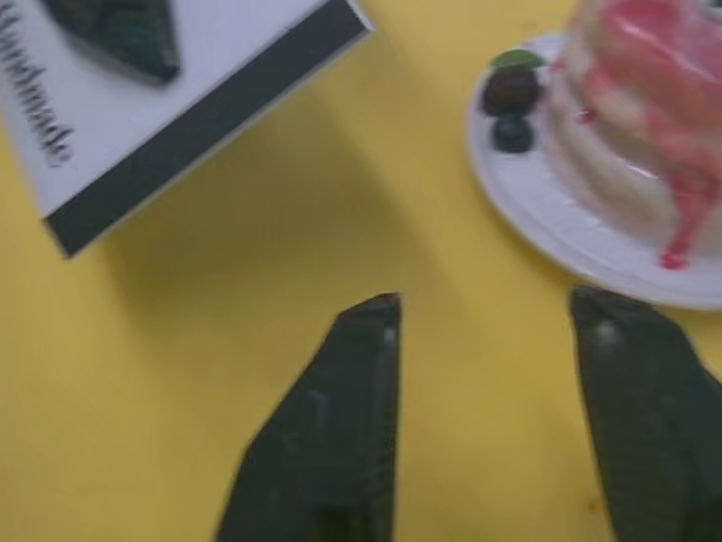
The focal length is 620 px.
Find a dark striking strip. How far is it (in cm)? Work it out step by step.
Location: (211, 128)
Opposite edges: (55, 237), (352, 11)
Size in pixels = sqrt((352 - 55)^2 + (237 - 11)^2) = 373 px
Physical size: about 8.1 cm
Distance from the camera = focal length * physical size / size in pixels = 620 * 8.1 / 373 = 13.5 cm
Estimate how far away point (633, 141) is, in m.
0.161
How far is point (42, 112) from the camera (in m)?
0.142
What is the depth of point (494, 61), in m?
0.216
